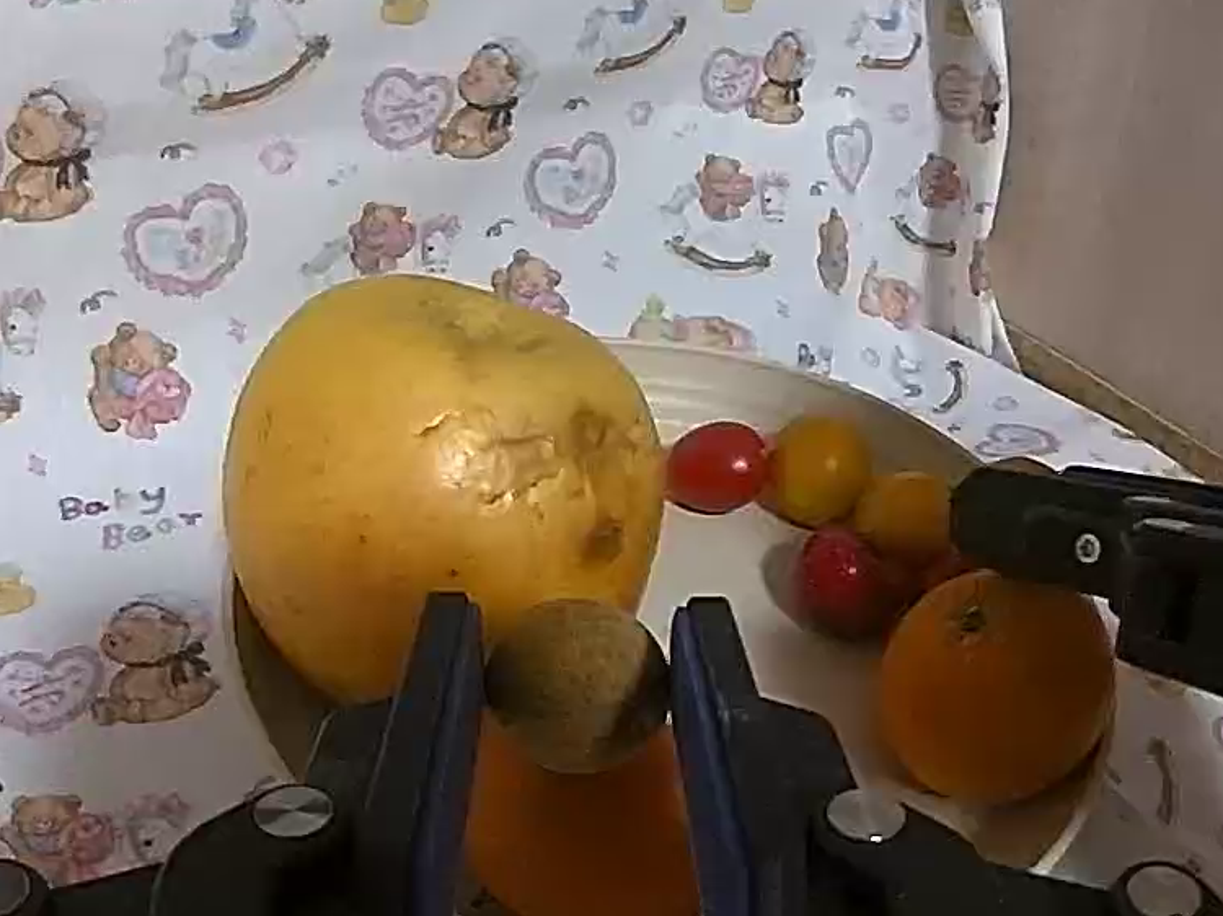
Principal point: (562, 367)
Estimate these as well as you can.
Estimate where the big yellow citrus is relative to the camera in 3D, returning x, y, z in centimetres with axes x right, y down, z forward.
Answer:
(-2.1, 1.7, 15.6)
